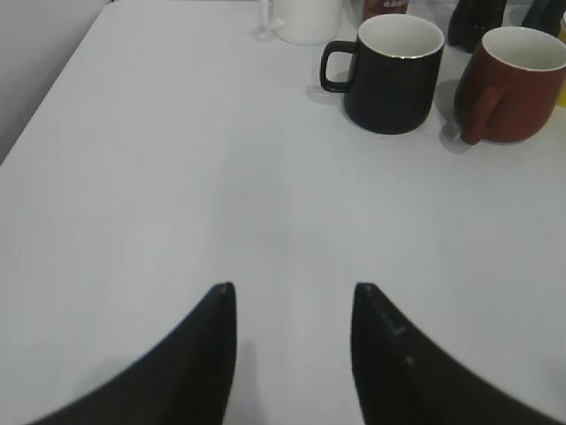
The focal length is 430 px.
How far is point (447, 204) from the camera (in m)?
0.38
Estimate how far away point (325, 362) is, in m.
0.28
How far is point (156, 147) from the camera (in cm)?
42.5
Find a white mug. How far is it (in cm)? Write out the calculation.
Pixel: (303, 22)
Endpoints: (262, 22), (339, 22)
Span in pixels = 339 − 262 = 77 px
Actual span ≈ 10.0 cm
Distance = focal length × actual span ÷ span in pixels = 430 × 10.0 ÷ 77 = 55.8 cm
